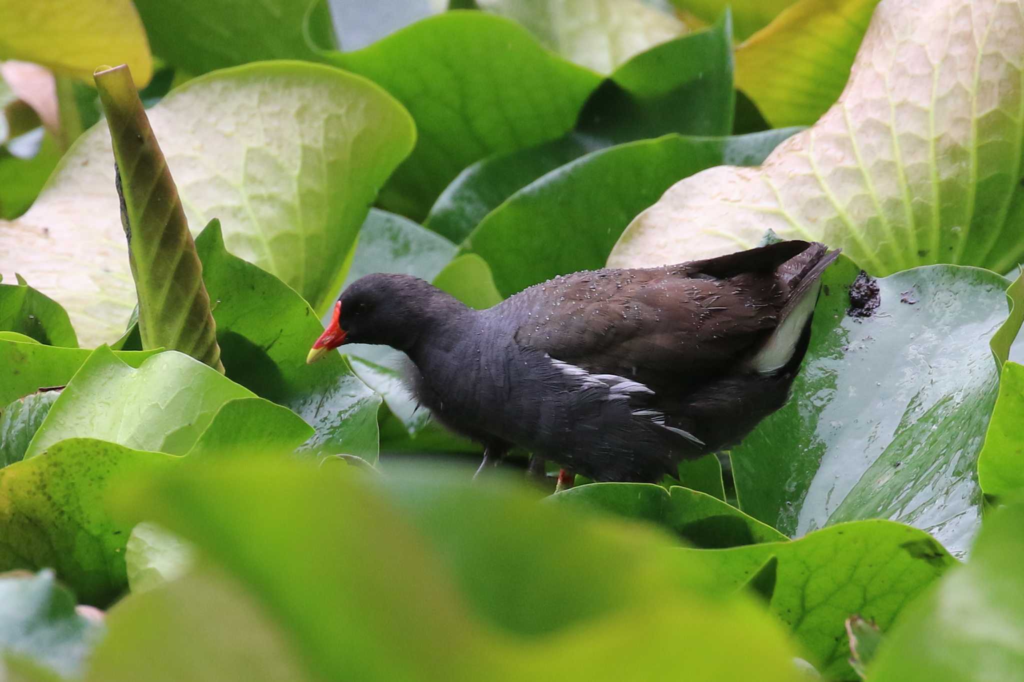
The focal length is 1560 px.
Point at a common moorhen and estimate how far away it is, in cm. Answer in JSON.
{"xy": [602, 355], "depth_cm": 97.5}
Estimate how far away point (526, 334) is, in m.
0.996
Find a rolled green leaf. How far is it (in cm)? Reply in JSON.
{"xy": [157, 231], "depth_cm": 80.7}
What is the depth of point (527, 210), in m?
1.016
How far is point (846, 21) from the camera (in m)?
1.068
